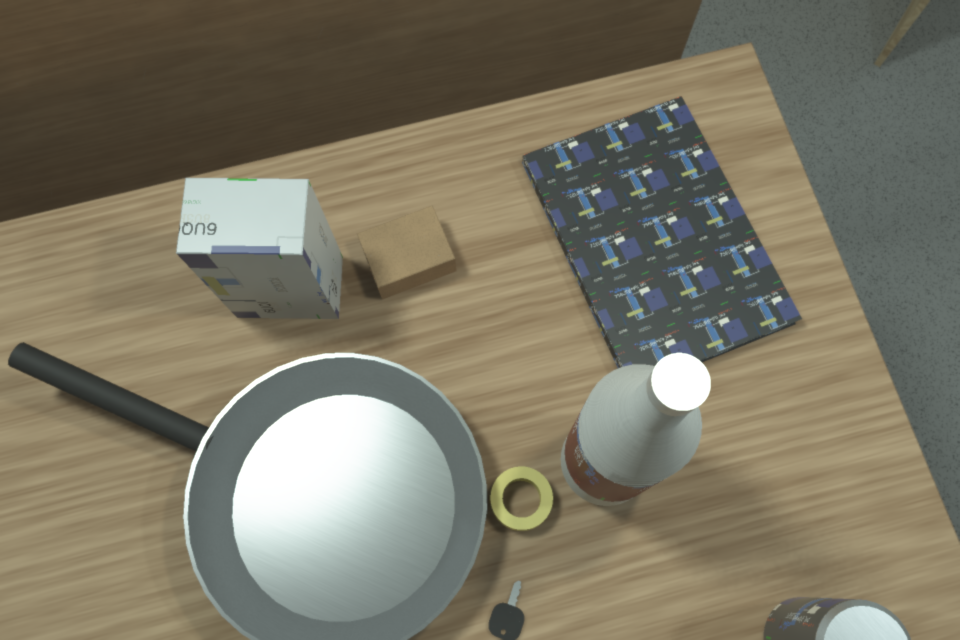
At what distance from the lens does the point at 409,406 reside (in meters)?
0.737

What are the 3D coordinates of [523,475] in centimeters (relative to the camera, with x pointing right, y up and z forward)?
(3.6, -12.8, 71.2)

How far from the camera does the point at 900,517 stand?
0.718 m

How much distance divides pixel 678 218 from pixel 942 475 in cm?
119.5

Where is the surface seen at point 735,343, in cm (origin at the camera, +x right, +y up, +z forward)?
(22.1, -2.0, 74.6)

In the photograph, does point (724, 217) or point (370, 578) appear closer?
point (370, 578)

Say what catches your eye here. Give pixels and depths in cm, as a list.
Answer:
- book (658, 239): 77.4 cm
- box (261, 247): 62.2 cm

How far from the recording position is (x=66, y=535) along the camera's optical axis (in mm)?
720

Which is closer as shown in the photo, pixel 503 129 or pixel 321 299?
pixel 321 299

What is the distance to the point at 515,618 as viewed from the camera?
2.280ft

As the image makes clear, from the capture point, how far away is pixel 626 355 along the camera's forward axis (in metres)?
0.743

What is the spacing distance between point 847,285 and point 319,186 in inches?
19.41

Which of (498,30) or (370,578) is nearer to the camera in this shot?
(370,578)

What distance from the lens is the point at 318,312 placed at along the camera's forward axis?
2.474 feet

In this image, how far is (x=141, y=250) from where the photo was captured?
2.605 feet

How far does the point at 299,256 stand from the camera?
0.624 metres

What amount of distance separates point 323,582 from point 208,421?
171 mm

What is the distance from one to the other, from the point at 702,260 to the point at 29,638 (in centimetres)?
64.6
